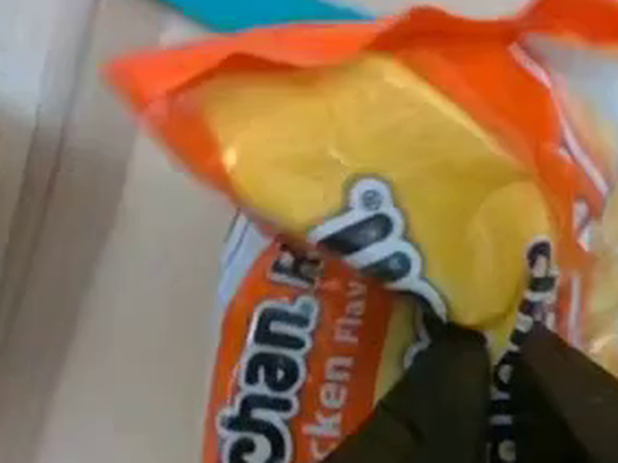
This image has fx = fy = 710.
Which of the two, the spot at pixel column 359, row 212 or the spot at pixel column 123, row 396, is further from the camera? The spot at pixel column 123, row 396.
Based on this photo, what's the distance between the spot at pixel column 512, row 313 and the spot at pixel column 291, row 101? 1.6 inches.
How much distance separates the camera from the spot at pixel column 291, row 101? 3.7 inches.
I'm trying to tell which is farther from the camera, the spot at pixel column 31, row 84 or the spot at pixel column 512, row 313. The spot at pixel column 31, row 84.
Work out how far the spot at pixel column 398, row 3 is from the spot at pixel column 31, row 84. 2.7 inches.
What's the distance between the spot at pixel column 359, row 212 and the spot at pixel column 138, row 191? 2.2 inches.
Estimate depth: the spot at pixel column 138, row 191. 5.3 inches.
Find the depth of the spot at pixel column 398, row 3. 5.6 inches.
